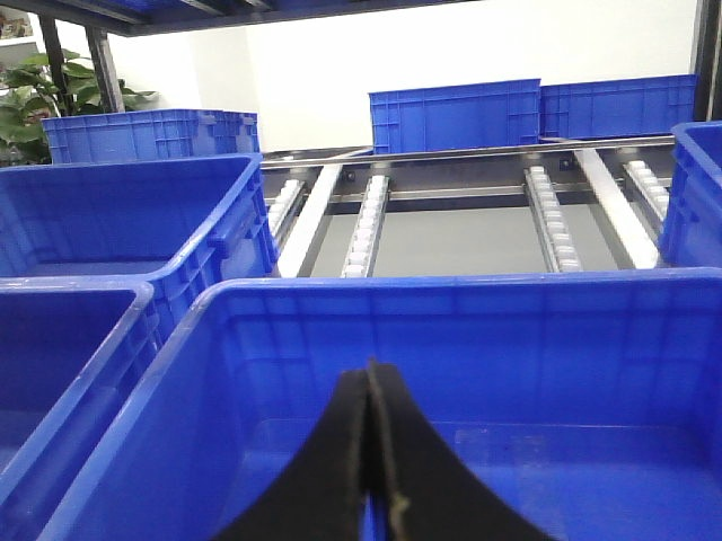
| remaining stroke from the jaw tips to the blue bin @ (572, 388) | 0.306 metres. |
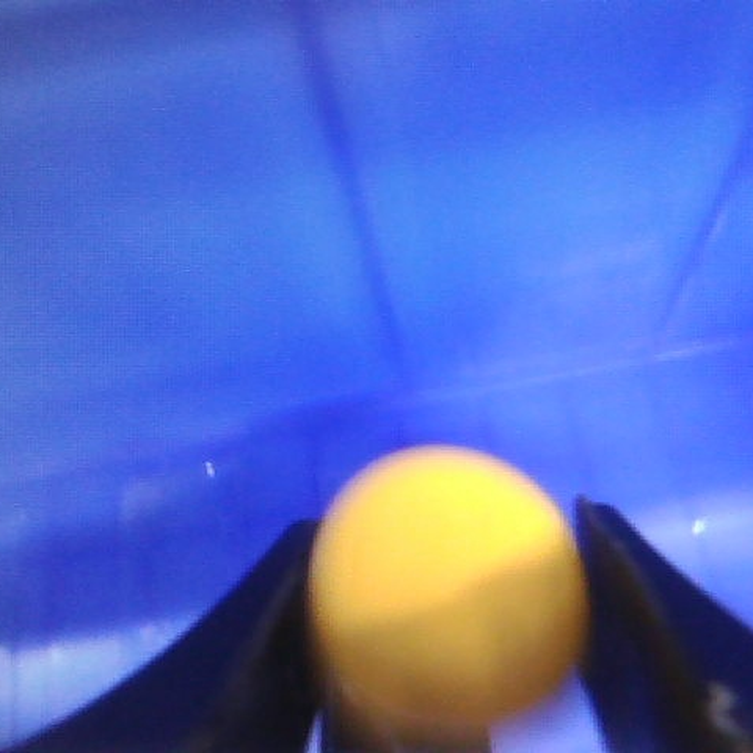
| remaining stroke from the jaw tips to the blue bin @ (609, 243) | 0.050 metres. |
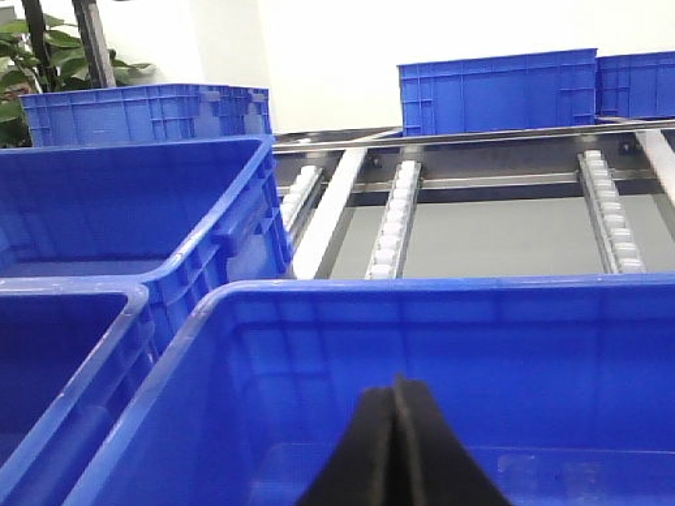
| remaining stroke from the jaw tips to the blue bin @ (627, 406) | 0.304 metres. |
